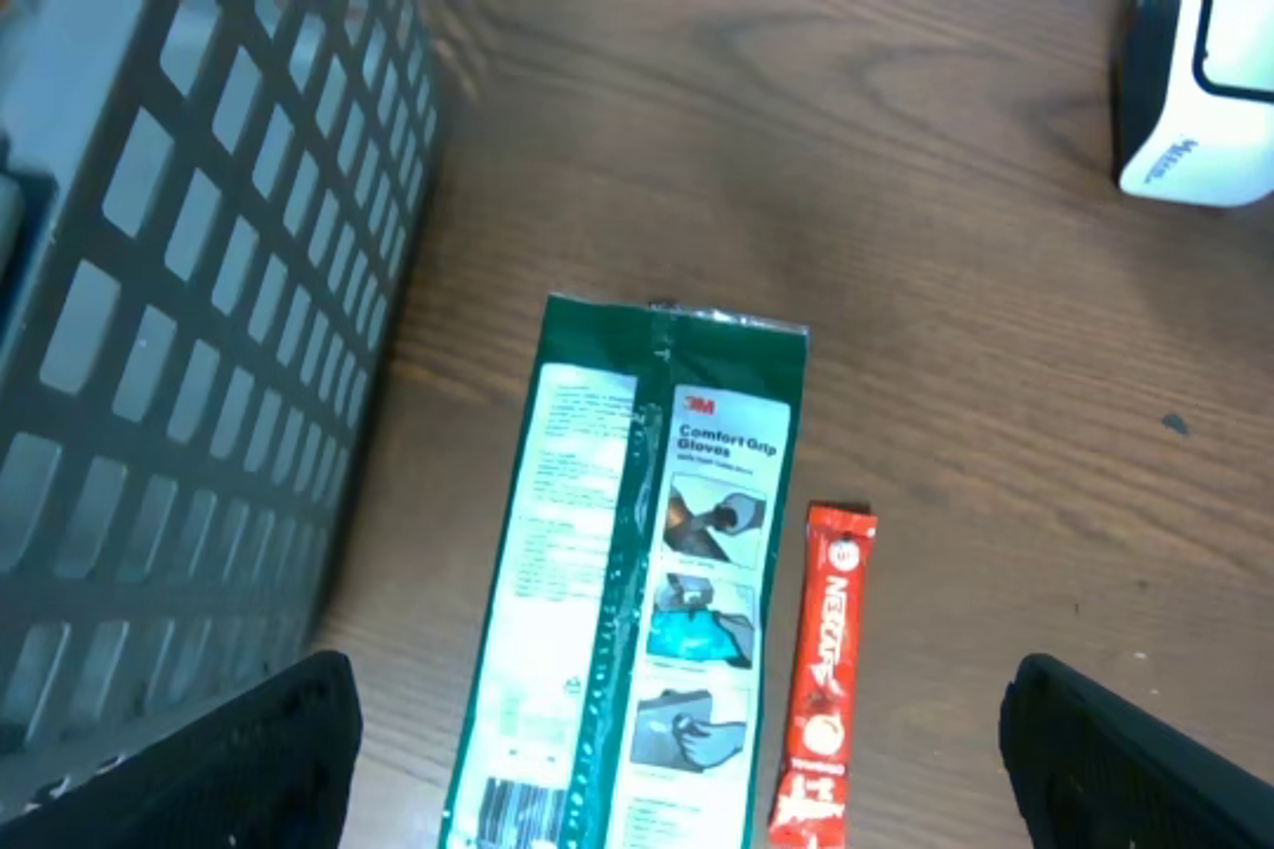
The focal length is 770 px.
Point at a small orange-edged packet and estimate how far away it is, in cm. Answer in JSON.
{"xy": [845, 564], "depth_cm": 37.2}
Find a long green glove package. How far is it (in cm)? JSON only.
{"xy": [609, 739], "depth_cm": 34.2}
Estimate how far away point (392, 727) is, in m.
0.351
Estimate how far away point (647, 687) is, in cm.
34.8
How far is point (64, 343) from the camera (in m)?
0.147
